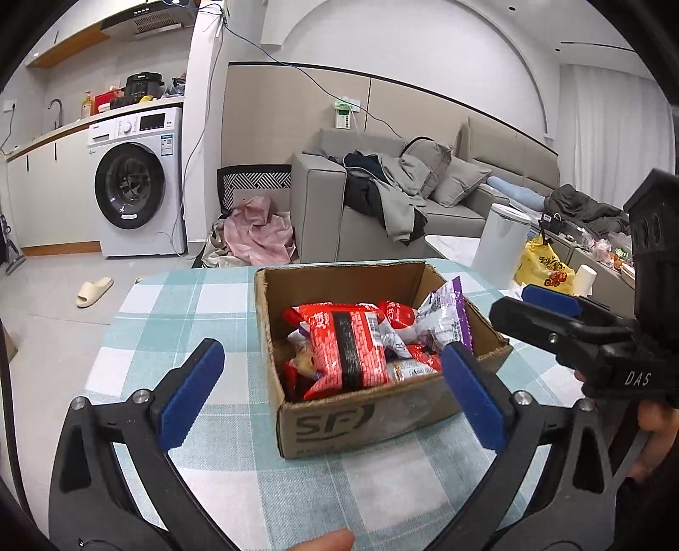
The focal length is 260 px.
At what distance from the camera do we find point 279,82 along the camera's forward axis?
1749 millimetres

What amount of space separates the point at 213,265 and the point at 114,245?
0.87 meters

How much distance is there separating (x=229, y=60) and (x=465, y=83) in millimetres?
2328

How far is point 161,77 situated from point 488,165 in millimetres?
3188

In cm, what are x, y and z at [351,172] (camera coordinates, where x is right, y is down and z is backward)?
(13.3, -65.2, -173.0)

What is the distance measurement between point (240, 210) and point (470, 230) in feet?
6.23

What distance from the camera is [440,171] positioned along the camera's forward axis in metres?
1.77

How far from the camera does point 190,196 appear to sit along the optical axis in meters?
1.60

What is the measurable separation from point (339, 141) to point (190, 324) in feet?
6.57

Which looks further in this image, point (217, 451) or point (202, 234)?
point (202, 234)

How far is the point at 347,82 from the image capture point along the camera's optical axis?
1.85m

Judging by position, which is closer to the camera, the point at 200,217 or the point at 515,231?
the point at 515,231

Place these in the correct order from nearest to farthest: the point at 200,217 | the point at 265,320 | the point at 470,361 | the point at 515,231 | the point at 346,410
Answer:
the point at 470,361, the point at 346,410, the point at 265,320, the point at 515,231, the point at 200,217

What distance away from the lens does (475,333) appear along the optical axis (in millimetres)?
283

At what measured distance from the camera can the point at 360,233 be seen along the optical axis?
1.76 meters

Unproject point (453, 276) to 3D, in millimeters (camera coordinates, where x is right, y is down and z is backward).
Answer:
(339, 27, -681)

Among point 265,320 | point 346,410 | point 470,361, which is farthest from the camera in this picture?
point 265,320

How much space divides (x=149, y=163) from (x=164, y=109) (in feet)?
1.20

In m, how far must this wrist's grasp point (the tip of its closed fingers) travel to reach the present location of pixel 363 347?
0.09

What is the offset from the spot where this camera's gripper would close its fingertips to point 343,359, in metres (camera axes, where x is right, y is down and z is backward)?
(0.009, 0.037, -0.064)

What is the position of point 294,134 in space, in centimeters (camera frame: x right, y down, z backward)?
(-32.0, -112.6, -201.1)

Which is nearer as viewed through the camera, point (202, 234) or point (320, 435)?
point (320, 435)

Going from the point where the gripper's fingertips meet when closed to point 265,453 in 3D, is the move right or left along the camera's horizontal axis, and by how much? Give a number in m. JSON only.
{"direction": "left", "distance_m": 0.074}

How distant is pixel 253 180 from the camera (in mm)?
2106

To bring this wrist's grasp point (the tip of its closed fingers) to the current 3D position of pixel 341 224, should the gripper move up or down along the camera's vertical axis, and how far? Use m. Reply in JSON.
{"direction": "up", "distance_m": 0.311}

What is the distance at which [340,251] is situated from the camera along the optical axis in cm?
182.7

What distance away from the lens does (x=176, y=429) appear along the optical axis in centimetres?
6.2
